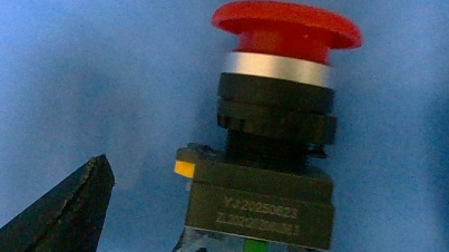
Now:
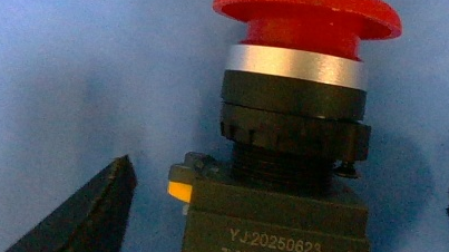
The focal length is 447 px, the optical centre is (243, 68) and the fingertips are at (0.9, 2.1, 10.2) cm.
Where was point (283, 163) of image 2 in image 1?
[267, 146]
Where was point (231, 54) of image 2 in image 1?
[226, 59]
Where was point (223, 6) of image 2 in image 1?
[219, 21]
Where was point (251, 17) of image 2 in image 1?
[242, 30]
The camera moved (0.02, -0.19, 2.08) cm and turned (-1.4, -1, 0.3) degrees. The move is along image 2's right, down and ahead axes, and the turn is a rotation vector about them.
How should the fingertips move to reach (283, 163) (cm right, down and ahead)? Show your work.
In image 1: (267, 146)
Lens distortion: small
Corrected for the turn = (267, 146) rotated by (1.4, 1, -0.3) degrees = (275, 135)
Shift in y = 135 − 163 = -28 px
Pixels from centre = 135 − 68 = 67 px
Depth = (focal length × move down − pixels from centre × move ahead) ÷ shift = (447 × (-0.19) − 67 × 2.08) ÷ (-28) = (-84.93 − 139.36) ÷ (-28) = -224.29 ÷ (-28) = 8.0 cm
Right of the camera = (x − centre x) × depth ÷ focal length = (283 − 243) × 8.0 ÷ 447 = 0.7 cm
Down from the camera = (y − centre y) × depth ÷ focal length = (163 − 68) × 8.0 ÷ 447 = 1.7 cm
Offset = (right, down, depth) − fingertips = (0.7, 1.7, 8.0) − (0.9, 2.1, 10.2) = (-0.2, -0.4, -2.2) cm
Would the fingertips close on that exact spot? maybe
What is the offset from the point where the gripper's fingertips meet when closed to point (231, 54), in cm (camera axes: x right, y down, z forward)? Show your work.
In image 1: (226, 59)
Lens distortion: small
Corrected for the turn = (226, 59) rotated by (1.4, 1, -0.3) degrees = (234, 48)
Shift in y = 48 − 54 = -6 px, too small to triangulate
Estimated depth ≈ 8.5 cm
Right of the camera = (x − centre x) × depth ÷ focal length = (231 − 243) × 8.5 ÷ 447 = -0.2 cm
Down from the camera = (y − centre y) × depth ÷ focal length = (54 − 68) × 8.5 ÷ 447 = -0.3 cm
Offset = (right, down, depth) − fingertips = (-0.2, -0.3, 8.5) − (0.9, 2.1, 10.2) = (-1.1, -2.4, -1.7) cm
Would the fingertips close on that exact spot? no
